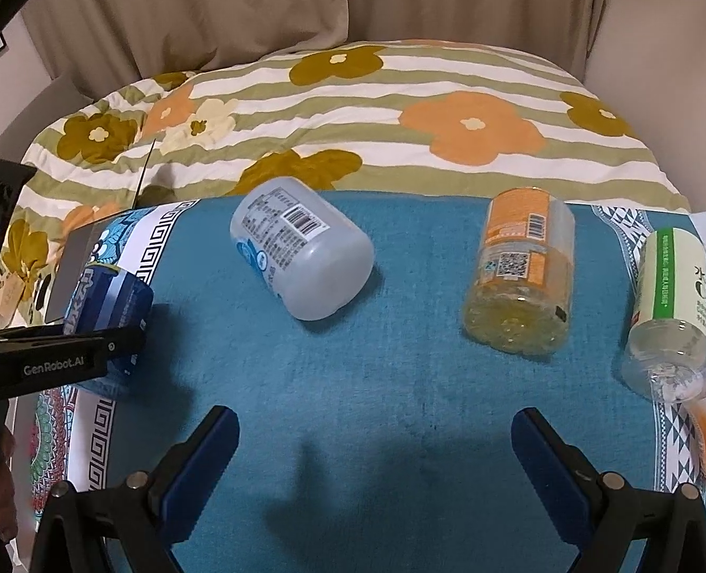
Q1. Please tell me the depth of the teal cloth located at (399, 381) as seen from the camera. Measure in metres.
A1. Approximately 0.173 metres.

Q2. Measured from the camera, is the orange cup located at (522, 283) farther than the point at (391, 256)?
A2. No.

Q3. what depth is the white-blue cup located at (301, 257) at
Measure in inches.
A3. Approximately 6.0 inches.

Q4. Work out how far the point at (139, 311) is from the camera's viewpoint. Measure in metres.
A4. Approximately 0.194 metres.

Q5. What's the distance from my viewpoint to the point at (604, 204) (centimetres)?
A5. Approximately 40.7 centimetres.

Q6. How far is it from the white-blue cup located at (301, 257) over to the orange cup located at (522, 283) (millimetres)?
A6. Approximately 103 millimetres.

